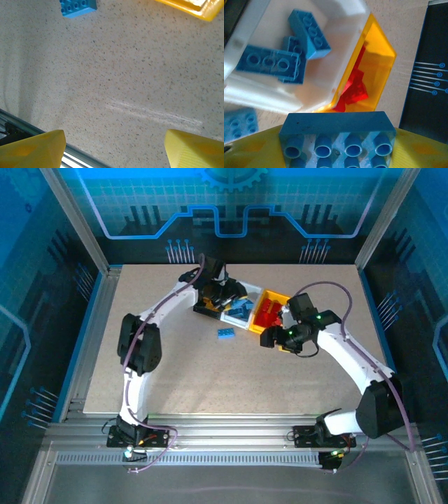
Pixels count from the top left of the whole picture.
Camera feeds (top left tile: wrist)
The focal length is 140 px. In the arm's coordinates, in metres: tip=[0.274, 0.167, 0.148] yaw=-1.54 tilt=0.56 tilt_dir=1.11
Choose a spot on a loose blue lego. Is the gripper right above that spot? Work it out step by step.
Loose blue lego: pixel (77, 7)
Where the gripper would land: (157, 91)
Error right in the picture ≈ -0.126 m
Error up in the picture ≈ 0.134 m
Picture right, in the arm's axes = (cos(yaw), sin(yaw)) = (cos(-1.54), sin(-1.54)) = (0.031, -1.000)
Picture up, in the arm's axes = (-sin(yaw), cos(yaw)) = (1.000, 0.031)
Move = error right × picture right + error up × picture up = -0.126 × (0.031, -1.000) + 0.134 × (1.000, 0.031) = (0.130, 0.130) m
New position = tip + move = (0.274, 0.167) + (0.130, 0.130) = (0.404, 0.297) m
Distance to move = √(0.130² + 0.130²) = 0.184 m
Lined up (within 0.02 m)? 0.184 ≥ 0.02, so no
